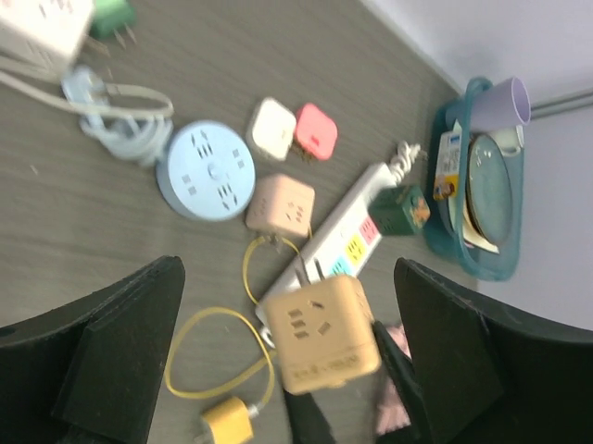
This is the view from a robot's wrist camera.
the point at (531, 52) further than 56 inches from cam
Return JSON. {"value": false}
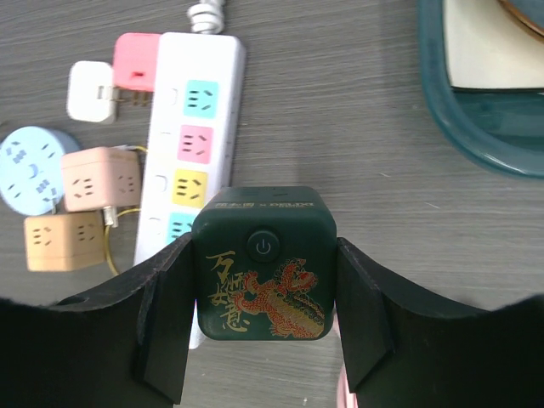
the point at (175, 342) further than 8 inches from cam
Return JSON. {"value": false}
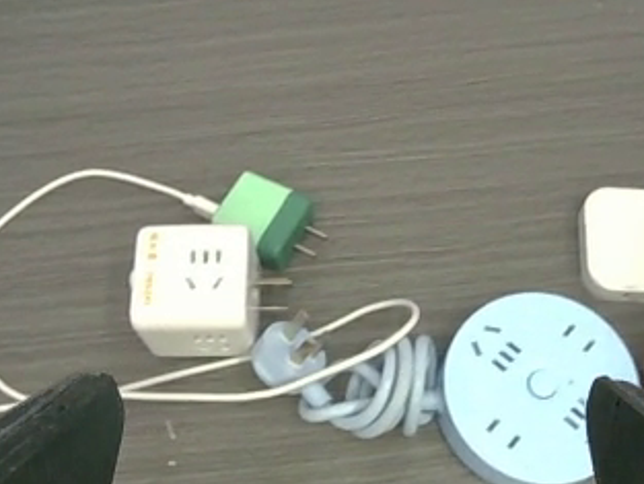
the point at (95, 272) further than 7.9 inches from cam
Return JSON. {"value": true}
